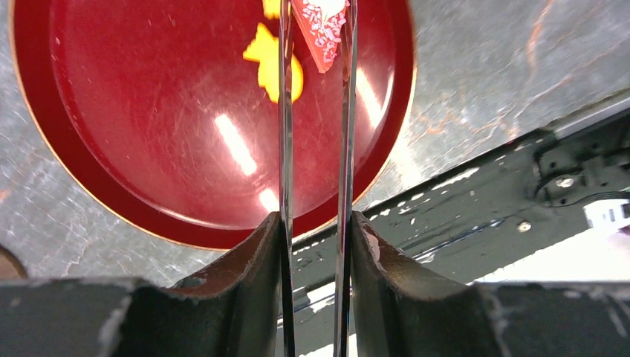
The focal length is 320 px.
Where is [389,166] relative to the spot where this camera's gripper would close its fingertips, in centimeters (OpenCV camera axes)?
(6.6, -3.1, 14.8)

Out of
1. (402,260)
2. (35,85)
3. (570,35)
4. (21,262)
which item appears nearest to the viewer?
(402,260)

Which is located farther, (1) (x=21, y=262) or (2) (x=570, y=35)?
(1) (x=21, y=262)

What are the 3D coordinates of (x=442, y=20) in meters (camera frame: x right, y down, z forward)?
(0.102, -0.132, 0.265)

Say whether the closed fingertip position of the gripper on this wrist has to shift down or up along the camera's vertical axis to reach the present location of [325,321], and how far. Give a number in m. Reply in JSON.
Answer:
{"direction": "down", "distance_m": 0.130}

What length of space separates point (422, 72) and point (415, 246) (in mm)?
165

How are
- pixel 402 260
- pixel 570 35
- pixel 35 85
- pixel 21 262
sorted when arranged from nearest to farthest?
pixel 402 260 < pixel 35 85 < pixel 570 35 < pixel 21 262

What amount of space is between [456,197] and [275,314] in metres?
0.244

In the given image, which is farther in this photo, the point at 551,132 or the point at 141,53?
the point at 551,132

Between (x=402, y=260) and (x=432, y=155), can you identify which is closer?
(x=402, y=260)

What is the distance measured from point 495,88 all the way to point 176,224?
1.017 ft

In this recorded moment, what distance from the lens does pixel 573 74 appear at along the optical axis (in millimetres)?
282

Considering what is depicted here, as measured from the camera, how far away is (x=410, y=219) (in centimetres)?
31.2

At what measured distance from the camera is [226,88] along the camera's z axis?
0.883 ft

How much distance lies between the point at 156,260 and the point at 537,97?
38.8 centimetres

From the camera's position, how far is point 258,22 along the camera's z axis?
257 millimetres

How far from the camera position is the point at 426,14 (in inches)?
10.37

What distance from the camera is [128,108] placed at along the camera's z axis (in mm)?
270

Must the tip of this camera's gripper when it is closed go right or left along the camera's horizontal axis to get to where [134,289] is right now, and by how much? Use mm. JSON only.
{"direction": "left", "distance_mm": 19}

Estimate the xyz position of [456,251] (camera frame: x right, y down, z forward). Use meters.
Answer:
(0.136, 0.072, 0.319)

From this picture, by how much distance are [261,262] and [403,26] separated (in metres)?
0.227

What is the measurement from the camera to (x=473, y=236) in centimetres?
31.6

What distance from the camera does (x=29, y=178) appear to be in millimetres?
286

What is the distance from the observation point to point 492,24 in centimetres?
26.8

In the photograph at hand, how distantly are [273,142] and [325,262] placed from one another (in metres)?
0.131

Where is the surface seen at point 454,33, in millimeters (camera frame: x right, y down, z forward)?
(113, -122, 268)

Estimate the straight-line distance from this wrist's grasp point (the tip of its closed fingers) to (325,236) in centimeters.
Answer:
16.9
